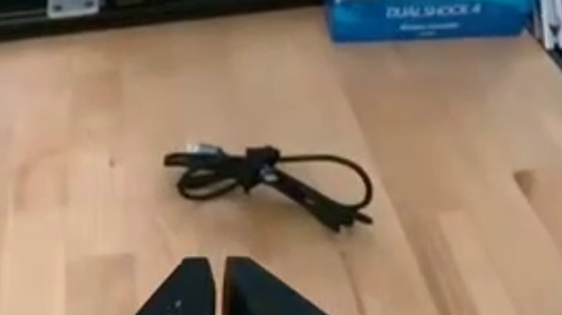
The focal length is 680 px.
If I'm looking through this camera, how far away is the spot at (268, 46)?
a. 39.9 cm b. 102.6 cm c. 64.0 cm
c.

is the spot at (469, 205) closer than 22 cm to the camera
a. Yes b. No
b.

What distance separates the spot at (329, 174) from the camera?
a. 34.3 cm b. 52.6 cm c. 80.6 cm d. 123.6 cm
b.

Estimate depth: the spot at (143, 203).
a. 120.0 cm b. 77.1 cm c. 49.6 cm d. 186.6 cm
c.

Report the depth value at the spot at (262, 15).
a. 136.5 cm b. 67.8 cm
b.

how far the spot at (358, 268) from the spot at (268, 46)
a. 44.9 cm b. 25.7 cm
b.

